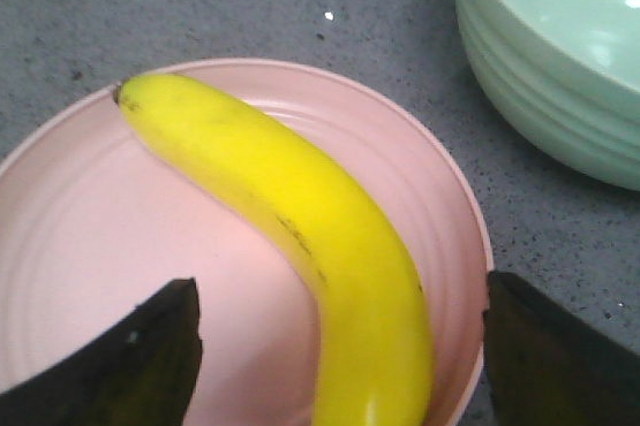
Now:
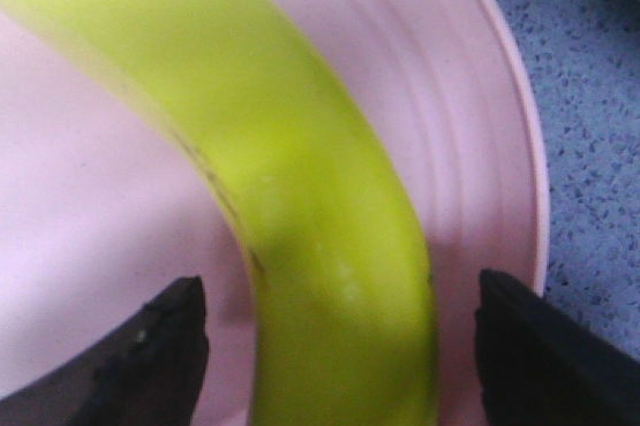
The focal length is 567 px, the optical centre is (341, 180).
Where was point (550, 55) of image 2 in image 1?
[497, 185]
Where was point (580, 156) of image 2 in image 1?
[526, 243]
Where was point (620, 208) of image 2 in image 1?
[560, 275]
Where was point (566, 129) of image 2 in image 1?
[514, 227]
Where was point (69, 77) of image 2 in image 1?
[209, 209]
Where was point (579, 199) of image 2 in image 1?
[530, 270]
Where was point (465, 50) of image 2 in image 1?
[437, 177]
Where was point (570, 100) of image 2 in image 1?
[514, 210]
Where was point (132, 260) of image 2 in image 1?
[245, 309]
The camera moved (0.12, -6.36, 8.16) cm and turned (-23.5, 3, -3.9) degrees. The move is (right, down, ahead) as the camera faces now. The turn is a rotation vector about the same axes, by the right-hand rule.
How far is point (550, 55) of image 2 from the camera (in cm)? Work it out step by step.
Match in image 1: (497, 185)
Lens distortion: small
Without the rotation = (497, 185) rotated by (23.5, -3, 3.9) degrees = (484, -48)
Disparity in y = -48 - 55 = -103 px
Pixels from centre = -48 - 180 = -228 px
Depth = (focal length * move down - pixels from centre * move ahead) / disparity = (567 * (-6.36) - (-228) * 8.16) / (-103) = (-3606.12 - (-1860.48)) / (-103) = -1745.64 / (-103) = 16.9 cm
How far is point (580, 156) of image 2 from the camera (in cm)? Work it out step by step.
Match in image 1: (526, 243)
Lens distortion: small
Without the rotation = (526, 243) rotated by (23.5, -3, 3.9) degrees = (503, 18)
Disparity in y = 18 - 156 = -138 px
Pixels from centre = 18 - 180 = -162 px
Depth = (focal length * move down - pixels from centre * move ahead) / disparity = (567 * (-6.36) - (-162) * 8.16) / (-138) = (-3606.12 - (-1321.92)) / (-138) = -2284.2 / (-138) = 16.6 cm
